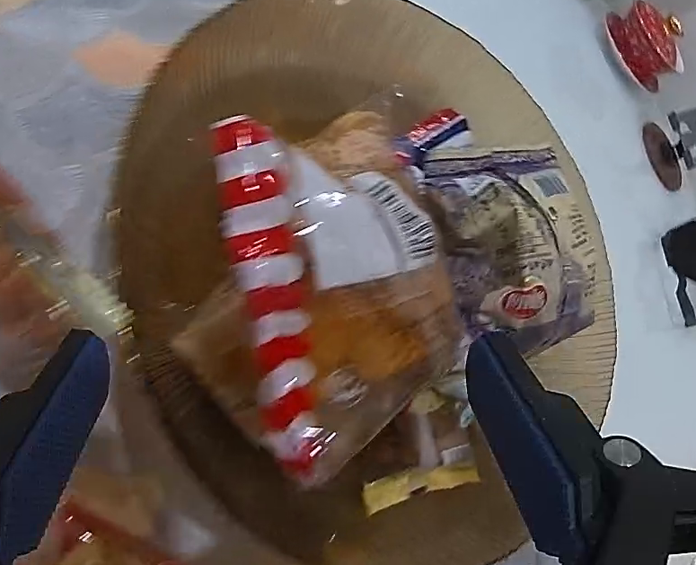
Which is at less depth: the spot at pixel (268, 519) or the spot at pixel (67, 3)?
spot at pixel (268, 519)
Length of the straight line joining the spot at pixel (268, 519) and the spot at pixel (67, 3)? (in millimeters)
264
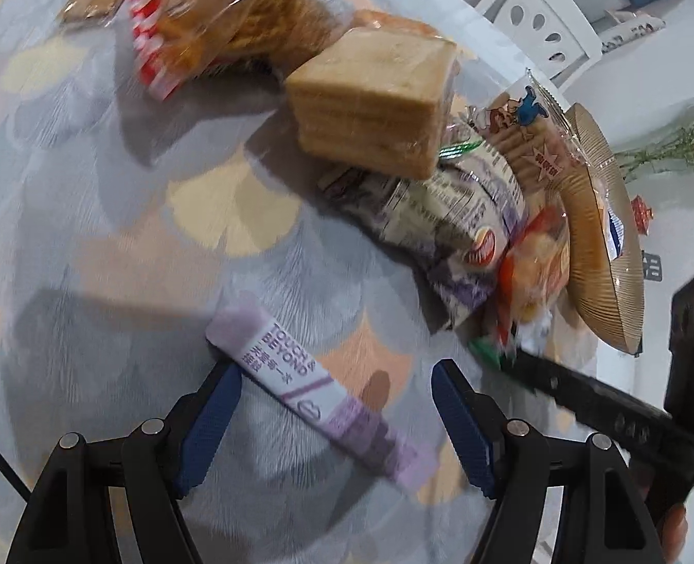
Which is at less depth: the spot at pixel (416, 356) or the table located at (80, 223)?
table located at (80, 223)
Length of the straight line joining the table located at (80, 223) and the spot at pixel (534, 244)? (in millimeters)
208
